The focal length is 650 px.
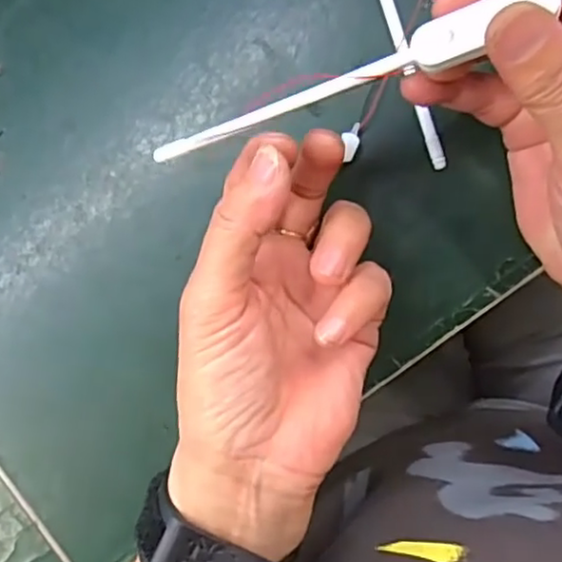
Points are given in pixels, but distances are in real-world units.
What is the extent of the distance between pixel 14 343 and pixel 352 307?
0.185m

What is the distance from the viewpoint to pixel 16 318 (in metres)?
0.325

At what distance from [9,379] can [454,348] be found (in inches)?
12.48

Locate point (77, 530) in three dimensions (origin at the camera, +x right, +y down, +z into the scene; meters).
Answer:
(-0.106, 0.129, 0.334)

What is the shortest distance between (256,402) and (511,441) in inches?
7.18

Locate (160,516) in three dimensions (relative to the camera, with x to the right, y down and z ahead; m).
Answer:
(-0.047, 0.092, 0.252)

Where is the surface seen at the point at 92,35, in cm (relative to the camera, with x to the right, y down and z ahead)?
(-8.9, -11.6, 30.5)

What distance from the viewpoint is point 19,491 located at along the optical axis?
1.074 ft

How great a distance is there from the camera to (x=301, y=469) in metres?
0.240

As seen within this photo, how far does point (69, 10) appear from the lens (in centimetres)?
30.4

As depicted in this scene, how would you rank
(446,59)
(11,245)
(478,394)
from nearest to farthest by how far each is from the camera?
(446,59)
(11,245)
(478,394)

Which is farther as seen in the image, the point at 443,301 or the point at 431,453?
the point at 431,453

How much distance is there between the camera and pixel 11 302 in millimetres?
324

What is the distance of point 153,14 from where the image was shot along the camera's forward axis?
30.5cm

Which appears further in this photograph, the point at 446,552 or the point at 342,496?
the point at 342,496

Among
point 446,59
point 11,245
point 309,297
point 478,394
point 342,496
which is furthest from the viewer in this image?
point 478,394

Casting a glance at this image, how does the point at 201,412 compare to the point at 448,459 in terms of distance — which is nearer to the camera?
the point at 201,412

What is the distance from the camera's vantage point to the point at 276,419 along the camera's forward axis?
0.238 m

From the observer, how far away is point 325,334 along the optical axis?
0.234 metres

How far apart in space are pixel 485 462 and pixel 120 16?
28.4 centimetres

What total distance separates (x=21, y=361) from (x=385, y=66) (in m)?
0.227

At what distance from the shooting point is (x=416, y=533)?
29.1 centimetres

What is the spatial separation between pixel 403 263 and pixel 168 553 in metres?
0.157
